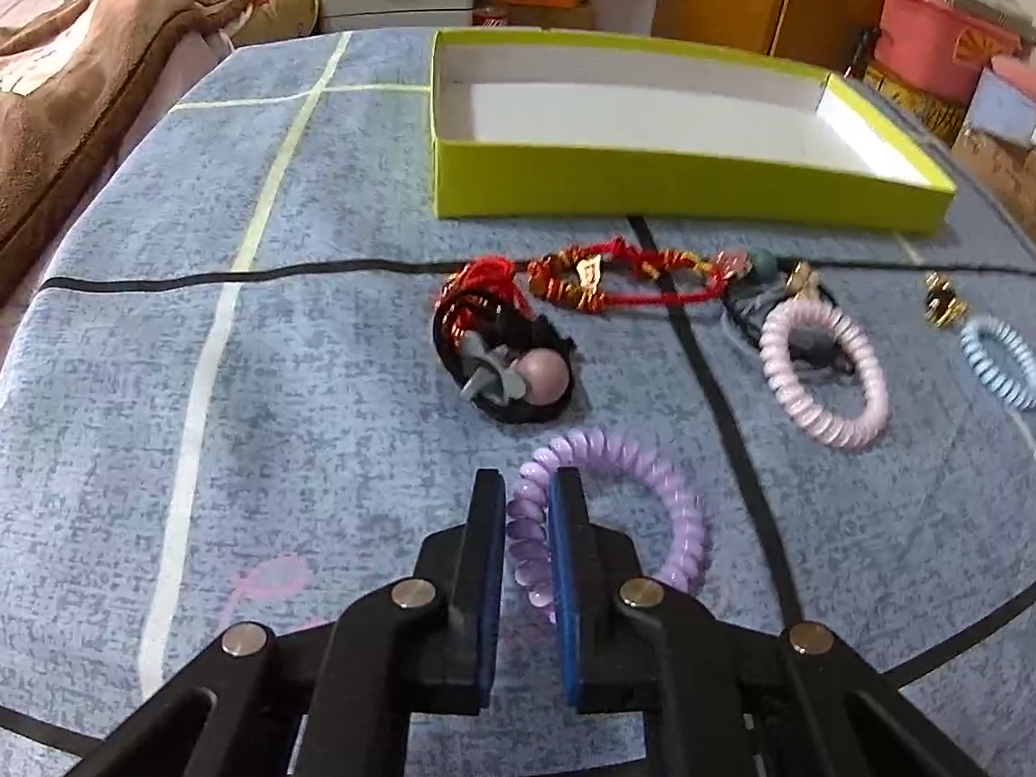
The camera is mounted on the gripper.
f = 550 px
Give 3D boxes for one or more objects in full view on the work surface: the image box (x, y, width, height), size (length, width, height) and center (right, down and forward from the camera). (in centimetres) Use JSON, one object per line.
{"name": "black hair tie", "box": [432, 286, 144, 138], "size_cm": [4.0, 2.6, 2.0], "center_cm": [-0.4, -0.7, 15.1]}

